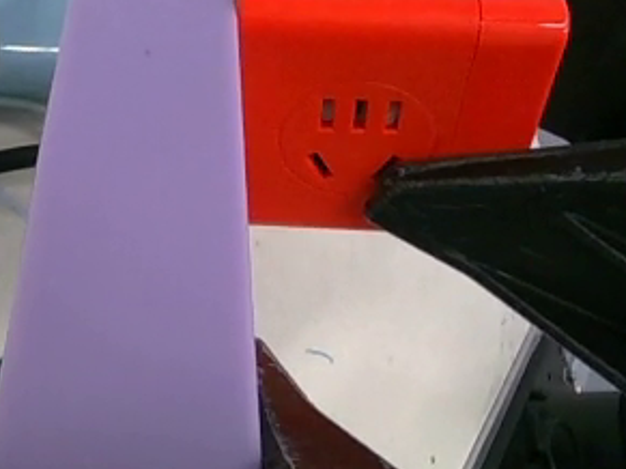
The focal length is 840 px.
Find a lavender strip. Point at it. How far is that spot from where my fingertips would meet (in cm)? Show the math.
Where the fingertips would meet: pixel (143, 350), depth ≈ 14.8 cm
Lavender strip: pixel (132, 224), depth ≈ 11.7 cm
Ahead = object depth − fingertip depth = 11.7 − 14.8 = -3.1 cm
Right of the fingertips ≈ 0.0 cm
Down from the fingertips ≈ -2.3 cm
Distance = √(ahead² + right² + down²) = √((-3.1)² + 0.0² + (-2.3)²) = 3.9 cm
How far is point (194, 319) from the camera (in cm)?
10.7
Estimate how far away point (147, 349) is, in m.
0.104
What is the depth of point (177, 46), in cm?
14.5
